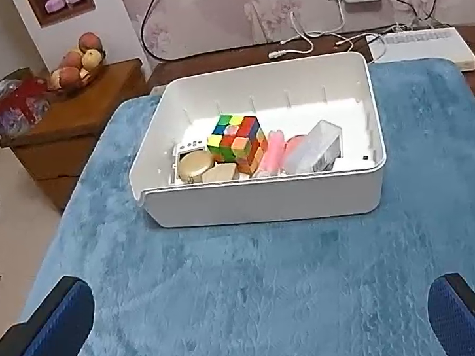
- Give your best guess for how wide the multicoloured puzzle cube near column 236, row 141 is. In mm, please.
- ~73mm
- Compare the blue plush cloth near column 290, row 339 with the multicoloured puzzle cube near column 236, row 141: which one is closer to the camera?
- the blue plush cloth
- In three-dimensional space, how far apart are the blue plush cloth near column 290, row 339 and the multicoloured puzzle cube near column 236, row 141 (mm)?
- ~249mm
